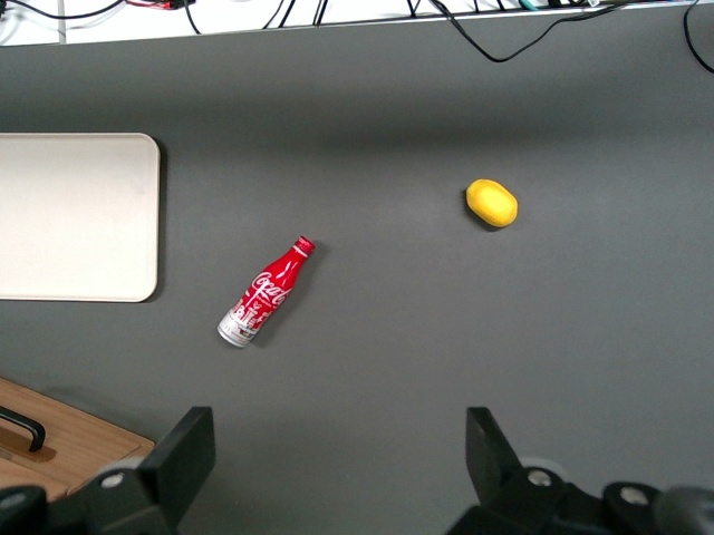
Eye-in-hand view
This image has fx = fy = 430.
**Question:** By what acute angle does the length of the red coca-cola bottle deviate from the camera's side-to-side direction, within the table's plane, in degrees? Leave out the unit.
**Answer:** 50

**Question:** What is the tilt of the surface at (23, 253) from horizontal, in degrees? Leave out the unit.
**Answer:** 0

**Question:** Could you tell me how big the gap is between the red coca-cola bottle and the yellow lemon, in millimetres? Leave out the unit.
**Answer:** 243

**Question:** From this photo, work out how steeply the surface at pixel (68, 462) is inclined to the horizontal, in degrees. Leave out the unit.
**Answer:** 89

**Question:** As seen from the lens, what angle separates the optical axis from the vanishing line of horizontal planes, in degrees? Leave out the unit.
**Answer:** 87

